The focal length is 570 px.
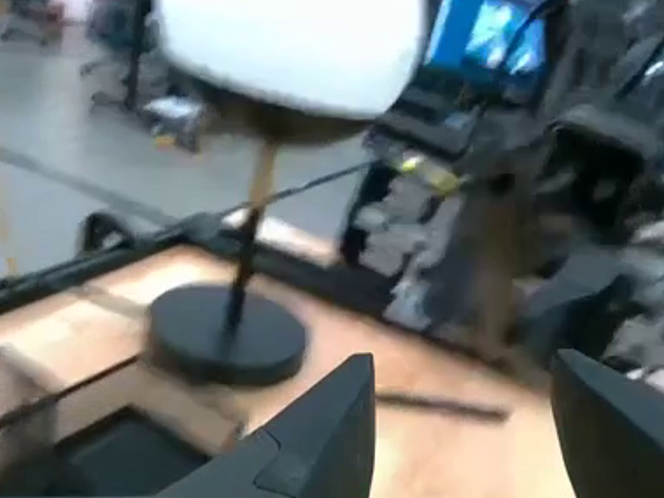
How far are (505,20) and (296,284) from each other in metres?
0.954

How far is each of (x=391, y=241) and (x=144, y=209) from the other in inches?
121.89

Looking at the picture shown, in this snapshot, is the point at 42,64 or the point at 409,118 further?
the point at 42,64

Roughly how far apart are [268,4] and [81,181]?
3220 millimetres

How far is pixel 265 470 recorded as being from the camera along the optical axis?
0.063 metres

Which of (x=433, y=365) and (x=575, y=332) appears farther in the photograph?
(x=433, y=365)

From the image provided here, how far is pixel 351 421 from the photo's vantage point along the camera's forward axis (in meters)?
0.080

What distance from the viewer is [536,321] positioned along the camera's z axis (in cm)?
20.2

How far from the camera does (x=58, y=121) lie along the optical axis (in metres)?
4.177

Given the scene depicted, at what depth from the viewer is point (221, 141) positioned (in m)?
4.761

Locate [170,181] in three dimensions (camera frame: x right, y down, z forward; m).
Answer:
(-0.963, -0.406, 3.618)

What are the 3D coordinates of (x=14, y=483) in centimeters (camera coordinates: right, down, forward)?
(-16.9, 12.6, 32.2)

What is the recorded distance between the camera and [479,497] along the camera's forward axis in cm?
43.8

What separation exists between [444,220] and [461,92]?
3.850 feet

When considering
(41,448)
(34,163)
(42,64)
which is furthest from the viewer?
(42,64)

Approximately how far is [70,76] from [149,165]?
7.572ft

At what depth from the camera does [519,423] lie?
54.3 cm

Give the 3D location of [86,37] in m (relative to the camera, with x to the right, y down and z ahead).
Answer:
(-2.375, -2.066, 5.975)

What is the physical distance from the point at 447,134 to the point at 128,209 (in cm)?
230.3

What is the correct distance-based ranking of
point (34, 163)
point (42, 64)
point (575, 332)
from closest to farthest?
point (575, 332) < point (34, 163) < point (42, 64)

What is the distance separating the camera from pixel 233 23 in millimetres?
393

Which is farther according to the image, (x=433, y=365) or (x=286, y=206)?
(x=286, y=206)

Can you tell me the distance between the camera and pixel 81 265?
61.1 cm
